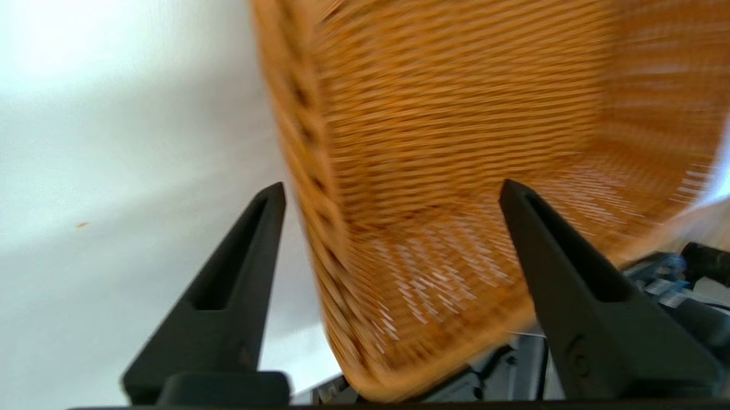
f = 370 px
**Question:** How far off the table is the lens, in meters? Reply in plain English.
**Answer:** The camera is 0.188 m above the table.

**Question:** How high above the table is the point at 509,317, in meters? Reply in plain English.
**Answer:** The point at 509,317 is 0.091 m above the table.

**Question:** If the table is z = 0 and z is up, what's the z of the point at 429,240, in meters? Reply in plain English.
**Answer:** The point at 429,240 is 0.031 m above the table.

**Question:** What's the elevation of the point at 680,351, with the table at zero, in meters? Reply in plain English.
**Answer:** Measured up from the table, the point at 680,351 is at 0.170 m.

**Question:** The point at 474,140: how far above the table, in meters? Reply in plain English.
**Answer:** The point at 474,140 is 0.017 m above the table.

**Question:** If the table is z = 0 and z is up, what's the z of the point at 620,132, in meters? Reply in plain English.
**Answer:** Measured up from the table, the point at 620,132 is at 0.039 m.

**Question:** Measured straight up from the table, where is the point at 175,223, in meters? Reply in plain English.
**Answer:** Measured up from the table, the point at 175,223 is at 0.000 m.

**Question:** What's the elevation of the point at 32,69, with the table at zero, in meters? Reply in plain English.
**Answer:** Relative to the table, the height of the point at 32,69 is 0.000 m.

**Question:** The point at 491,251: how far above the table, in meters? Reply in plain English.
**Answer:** Relative to the table, the height of the point at 491,251 is 0.056 m.

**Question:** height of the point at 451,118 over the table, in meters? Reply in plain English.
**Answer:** The point at 451,118 is 0.015 m above the table.

